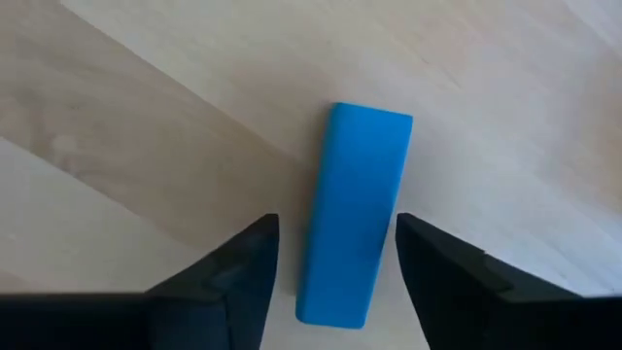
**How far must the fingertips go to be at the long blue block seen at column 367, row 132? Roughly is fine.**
34 millimetres

